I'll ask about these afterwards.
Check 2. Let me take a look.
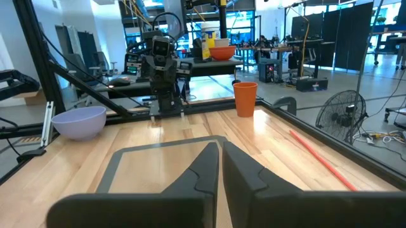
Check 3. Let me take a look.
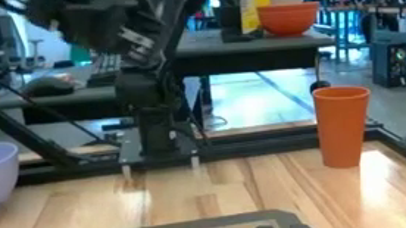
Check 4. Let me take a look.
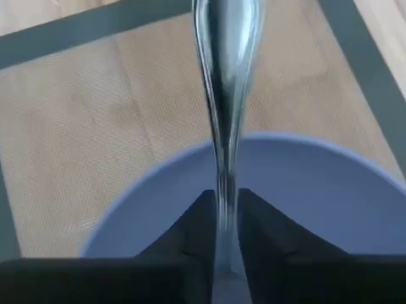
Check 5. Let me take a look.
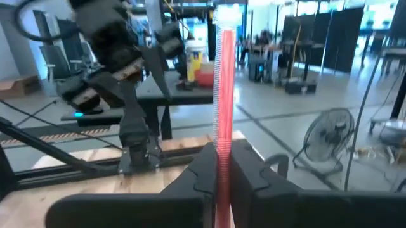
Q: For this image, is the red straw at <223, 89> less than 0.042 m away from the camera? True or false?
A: false
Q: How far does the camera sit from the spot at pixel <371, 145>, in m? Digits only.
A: 2.38
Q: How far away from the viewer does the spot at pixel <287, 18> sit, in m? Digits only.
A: 4.75
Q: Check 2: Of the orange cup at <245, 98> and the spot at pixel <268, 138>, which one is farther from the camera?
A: orange cup at <245, 98>
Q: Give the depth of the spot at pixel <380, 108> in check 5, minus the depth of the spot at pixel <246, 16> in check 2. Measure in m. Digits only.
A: -1.72
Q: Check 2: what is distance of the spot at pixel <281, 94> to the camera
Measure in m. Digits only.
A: 4.26
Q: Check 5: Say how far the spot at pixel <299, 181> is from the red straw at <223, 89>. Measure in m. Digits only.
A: 2.03
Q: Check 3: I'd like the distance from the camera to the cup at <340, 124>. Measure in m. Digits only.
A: 0.67
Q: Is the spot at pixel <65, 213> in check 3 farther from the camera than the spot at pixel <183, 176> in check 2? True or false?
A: true
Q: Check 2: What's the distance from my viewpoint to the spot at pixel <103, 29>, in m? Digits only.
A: 4.84
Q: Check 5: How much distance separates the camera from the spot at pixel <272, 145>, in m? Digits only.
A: 2.46
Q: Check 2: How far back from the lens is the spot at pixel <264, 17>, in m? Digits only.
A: 5.11
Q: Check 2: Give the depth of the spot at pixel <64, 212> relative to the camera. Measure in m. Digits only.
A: 0.04
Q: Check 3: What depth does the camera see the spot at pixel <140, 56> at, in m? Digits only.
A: 0.56
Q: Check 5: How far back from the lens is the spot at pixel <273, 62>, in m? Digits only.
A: 5.22
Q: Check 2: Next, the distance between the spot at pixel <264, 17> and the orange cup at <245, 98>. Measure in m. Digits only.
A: 5.24
